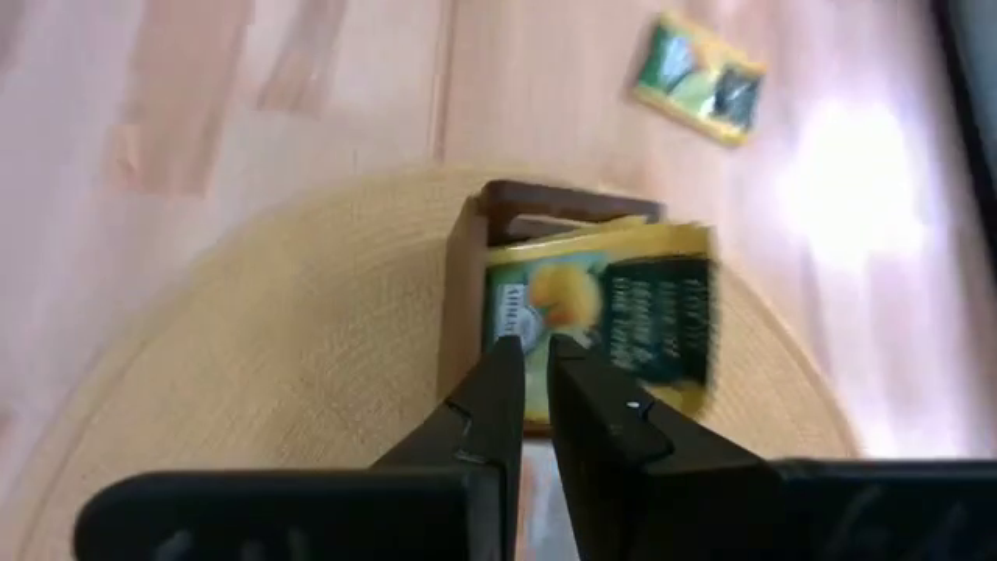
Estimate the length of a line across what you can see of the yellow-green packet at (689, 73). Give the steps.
True span: about 7.6 cm
Edge pixels: (648, 53), (756, 107)
Apparent span = sqrt((756 - 648)^2 + (107 - 53)^2) = 121 px
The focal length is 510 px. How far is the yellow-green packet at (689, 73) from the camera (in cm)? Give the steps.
Depth = focal length * true span / apparent span = 510 * 7.6 / 121 = 32.0 cm
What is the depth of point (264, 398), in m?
0.203
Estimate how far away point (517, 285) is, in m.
0.170
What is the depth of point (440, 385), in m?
0.219
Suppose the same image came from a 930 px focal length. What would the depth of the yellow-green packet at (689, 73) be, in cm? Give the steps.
Depth = focal length * true span / apparent span = 930 * 7.6 / 121 = 58.4 cm
